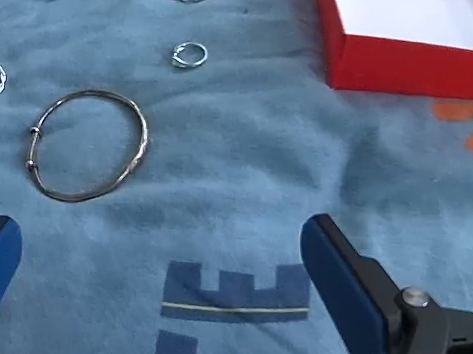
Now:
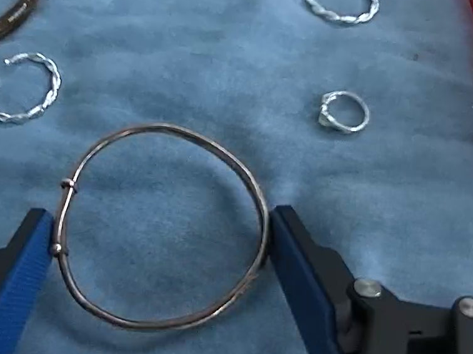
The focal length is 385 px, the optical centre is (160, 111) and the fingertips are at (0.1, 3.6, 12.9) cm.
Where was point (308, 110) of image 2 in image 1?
[165, 59]
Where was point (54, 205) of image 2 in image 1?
[12, 148]
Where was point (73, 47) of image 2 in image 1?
[11, 53]
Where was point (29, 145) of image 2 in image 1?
out of view
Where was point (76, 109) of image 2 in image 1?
[19, 91]
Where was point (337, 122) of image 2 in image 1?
[185, 62]
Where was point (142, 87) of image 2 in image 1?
[58, 68]
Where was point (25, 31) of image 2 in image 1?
out of view
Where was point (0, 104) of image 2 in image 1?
out of view
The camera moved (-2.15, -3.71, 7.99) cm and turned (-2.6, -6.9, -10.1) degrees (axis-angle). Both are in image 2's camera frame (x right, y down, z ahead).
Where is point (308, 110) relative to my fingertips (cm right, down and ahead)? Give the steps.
Same point in image 1: (165, 59)
Lens distortion: too large to triangulate
Depth ~ 14.1 cm
Right of the camera ~ 5.7 cm
Down from the camera ~ 0.0 cm
Offset = (right, down, depth) - fingertips = (5.7, 0.0, 14.1) - (0.1, 3.6, 12.9) = (5.6, -3.6, 1.2) cm
If I closed now, would that point be between the fingertips? no
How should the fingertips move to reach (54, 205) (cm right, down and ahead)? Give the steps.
Same point in image 1: (12, 148)
Lens distortion: small
Corrected for the turn = (12, 148) rotated by (2.6, 6.9, 10.1) degrees = (61, 108)
Shift in y = 108 - 205 = -97 px
Pixels from centre = 108 - 111 = -3 px
Depth = (focal length * move down - pixels from centre * move ahead) / shift = (385 * (-3.71) - (-3) * 7.99) / (-97) = (-1428.35 - (-23.97)) / (-97) = -1404.38 / (-97) = 14.5 cm
Right of the camera ~ -4.2 cm
Down from the camera ~ 3.7 cm
Offset = (right, down, depth) - fingertips = (-4.2, 3.7, 14.5) - (0.1, 3.6, 12.9) = (-4.3, 0.1, 1.6) cm
If I closed now, would that point be between the fingertips? no
